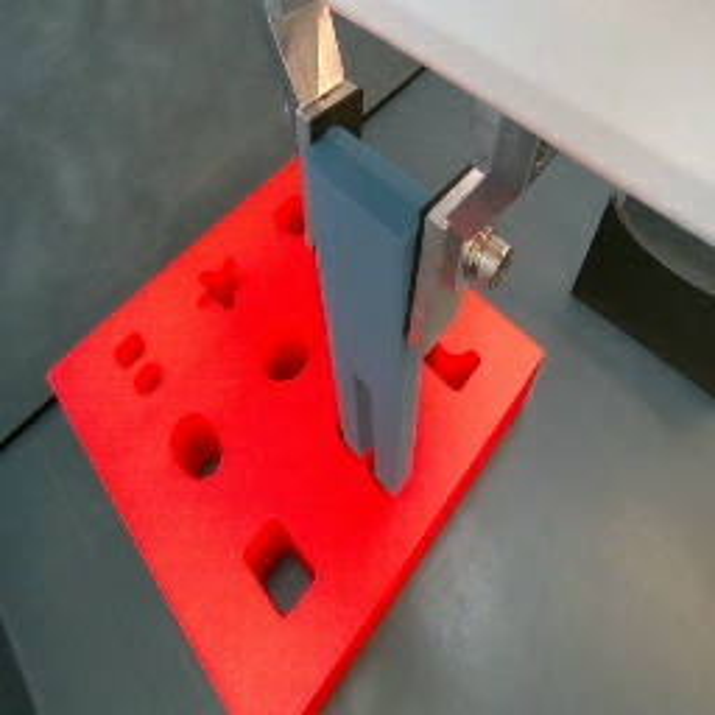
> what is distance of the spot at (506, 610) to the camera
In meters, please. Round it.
About 0.26m.
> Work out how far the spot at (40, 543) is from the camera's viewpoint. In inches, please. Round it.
About 11in.
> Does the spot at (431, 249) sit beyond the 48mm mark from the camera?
Yes.
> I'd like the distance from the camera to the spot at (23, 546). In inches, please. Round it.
About 11in.
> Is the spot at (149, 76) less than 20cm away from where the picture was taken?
No.
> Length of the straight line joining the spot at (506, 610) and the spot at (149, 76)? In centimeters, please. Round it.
About 40cm.
